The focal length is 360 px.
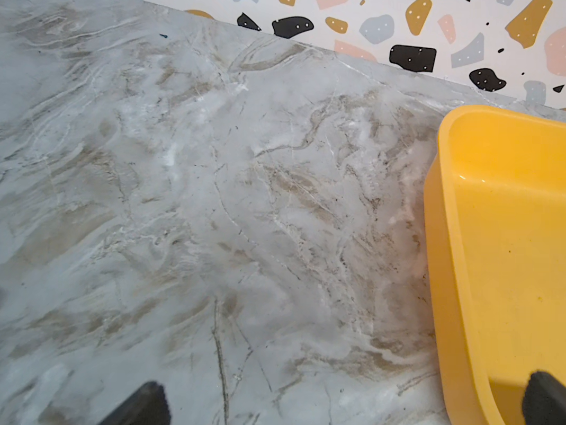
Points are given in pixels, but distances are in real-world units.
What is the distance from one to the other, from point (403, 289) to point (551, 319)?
0.117 meters

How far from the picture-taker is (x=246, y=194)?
0.957ft

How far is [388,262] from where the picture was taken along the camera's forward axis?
27.0cm

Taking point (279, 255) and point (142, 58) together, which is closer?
point (279, 255)

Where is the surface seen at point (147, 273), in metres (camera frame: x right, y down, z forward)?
(-0.087, 0.037, 0.257)

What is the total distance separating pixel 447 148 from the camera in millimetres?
241

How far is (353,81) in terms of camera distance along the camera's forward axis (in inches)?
14.67

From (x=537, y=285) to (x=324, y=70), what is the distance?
11.03 inches

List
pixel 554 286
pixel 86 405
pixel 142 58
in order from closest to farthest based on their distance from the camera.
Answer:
pixel 86 405
pixel 554 286
pixel 142 58

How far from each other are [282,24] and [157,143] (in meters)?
0.201

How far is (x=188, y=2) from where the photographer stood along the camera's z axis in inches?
16.07

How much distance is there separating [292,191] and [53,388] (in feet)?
0.607

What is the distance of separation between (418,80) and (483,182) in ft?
0.470

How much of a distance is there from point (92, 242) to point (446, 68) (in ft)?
1.299

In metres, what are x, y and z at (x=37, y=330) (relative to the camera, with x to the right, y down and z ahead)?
(-0.140, 0.064, 0.237)

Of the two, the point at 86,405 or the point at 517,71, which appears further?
the point at 517,71

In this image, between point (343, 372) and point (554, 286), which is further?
point (554, 286)

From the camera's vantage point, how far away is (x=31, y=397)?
22.0 cm

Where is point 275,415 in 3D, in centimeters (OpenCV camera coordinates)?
(-0.2, 11.1, 21.7)

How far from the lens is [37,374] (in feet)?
0.740

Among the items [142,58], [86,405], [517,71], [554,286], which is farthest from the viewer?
[517,71]

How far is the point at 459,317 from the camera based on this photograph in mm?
183

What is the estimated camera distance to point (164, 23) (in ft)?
1.279
